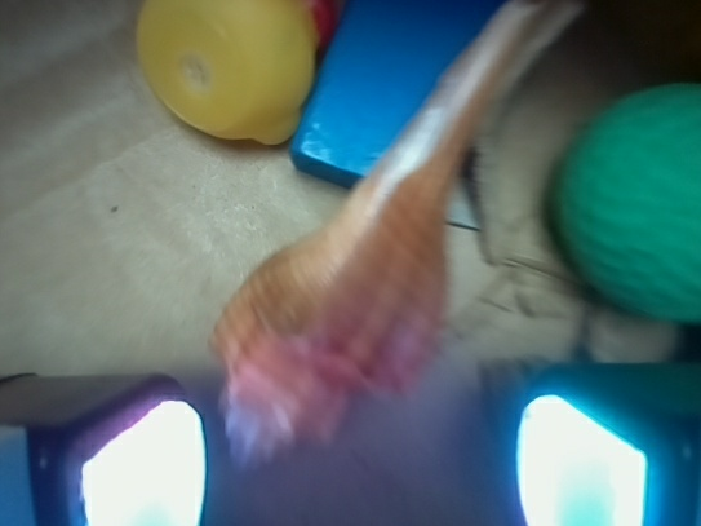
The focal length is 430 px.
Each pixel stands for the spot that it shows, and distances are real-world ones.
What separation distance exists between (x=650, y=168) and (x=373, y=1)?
5.4 centimetres

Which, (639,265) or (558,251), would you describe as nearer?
(639,265)

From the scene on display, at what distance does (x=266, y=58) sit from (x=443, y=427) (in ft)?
0.245

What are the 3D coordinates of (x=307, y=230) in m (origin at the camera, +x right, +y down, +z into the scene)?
(-0.009, -0.006, 0.085)

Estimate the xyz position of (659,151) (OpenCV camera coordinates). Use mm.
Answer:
(47, -17, 61)

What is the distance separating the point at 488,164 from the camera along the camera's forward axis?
8.3 centimetres

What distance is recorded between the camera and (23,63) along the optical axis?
0.077 m

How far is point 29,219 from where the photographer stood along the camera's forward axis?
79mm

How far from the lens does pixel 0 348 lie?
0.076m

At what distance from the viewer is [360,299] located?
2.27 inches

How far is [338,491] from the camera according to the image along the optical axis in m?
0.081

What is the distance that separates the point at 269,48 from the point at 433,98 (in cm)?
2.7

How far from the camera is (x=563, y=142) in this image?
91 millimetres

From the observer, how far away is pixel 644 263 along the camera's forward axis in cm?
6.4

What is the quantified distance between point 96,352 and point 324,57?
0.069 m

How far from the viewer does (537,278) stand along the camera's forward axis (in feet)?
0.291

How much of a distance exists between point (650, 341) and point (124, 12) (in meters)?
0.129

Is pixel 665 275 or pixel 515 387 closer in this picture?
pixel 665 275

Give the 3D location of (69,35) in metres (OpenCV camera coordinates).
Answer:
(-0.055, -0.045, 0.078)

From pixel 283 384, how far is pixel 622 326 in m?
0.074
